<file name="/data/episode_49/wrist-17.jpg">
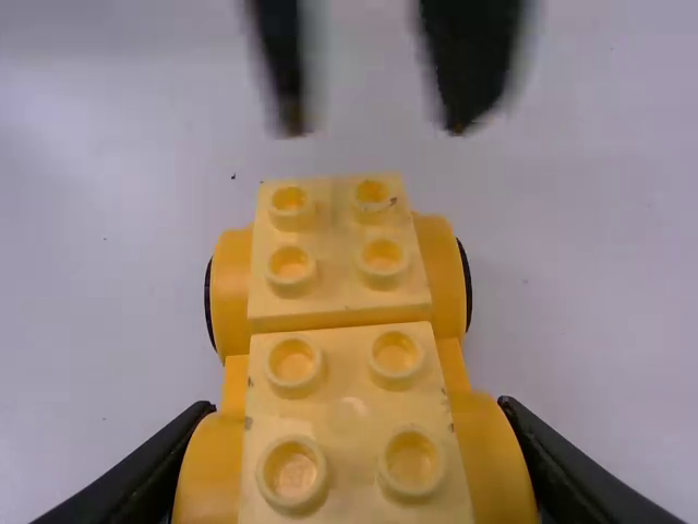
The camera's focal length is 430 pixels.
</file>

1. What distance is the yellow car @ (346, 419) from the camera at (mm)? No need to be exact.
Approx. 63mm
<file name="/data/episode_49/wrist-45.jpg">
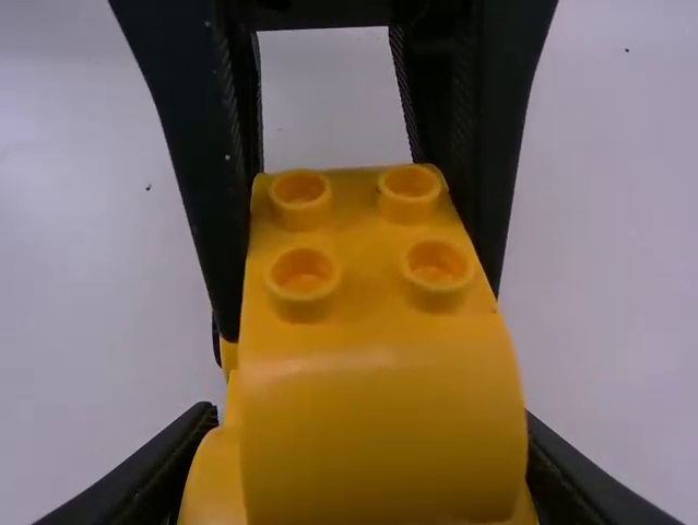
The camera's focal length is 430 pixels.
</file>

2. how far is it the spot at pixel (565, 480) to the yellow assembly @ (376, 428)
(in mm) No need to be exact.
Approx. 31mm
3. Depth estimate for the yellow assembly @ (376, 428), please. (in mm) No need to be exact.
Approx. 51mm
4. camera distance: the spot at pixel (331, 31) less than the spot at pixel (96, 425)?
No
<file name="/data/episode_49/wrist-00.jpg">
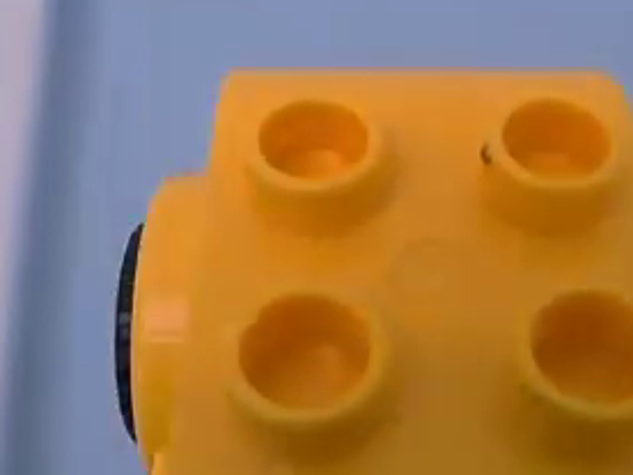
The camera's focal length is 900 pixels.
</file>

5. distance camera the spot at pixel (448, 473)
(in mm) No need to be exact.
Approx. 65mm
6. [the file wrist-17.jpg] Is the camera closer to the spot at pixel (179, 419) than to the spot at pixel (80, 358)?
Yes
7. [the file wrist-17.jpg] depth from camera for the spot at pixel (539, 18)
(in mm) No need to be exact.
Approx. 233mm
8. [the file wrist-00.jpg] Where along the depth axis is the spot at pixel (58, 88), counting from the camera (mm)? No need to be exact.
Approx. 213mm
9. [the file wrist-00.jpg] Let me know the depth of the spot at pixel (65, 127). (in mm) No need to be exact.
Approx. 208mm
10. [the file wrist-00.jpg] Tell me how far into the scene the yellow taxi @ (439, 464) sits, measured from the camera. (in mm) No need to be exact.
Approx. 66mm
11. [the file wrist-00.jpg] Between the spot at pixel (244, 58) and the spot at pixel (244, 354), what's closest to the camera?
The spot at pixel (244, 354)
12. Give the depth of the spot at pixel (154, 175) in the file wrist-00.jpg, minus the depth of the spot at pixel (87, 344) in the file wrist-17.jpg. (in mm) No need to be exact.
79mm
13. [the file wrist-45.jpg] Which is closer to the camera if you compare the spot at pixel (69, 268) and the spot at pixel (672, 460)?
The spot at pixel (672, 460)
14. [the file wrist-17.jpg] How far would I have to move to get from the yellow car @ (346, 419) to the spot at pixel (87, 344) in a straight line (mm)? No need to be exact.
Approx. 94mm
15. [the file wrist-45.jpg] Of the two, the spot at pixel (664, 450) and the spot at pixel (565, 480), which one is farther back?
The spot at pixel (664, 450)
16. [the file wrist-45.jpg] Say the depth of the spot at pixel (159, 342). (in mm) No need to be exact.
Approx. 118mm
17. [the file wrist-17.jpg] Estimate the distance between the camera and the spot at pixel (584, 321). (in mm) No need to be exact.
Approx. 118mm
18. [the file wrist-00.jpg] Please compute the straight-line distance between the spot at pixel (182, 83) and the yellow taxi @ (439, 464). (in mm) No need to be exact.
Approx. 157mm
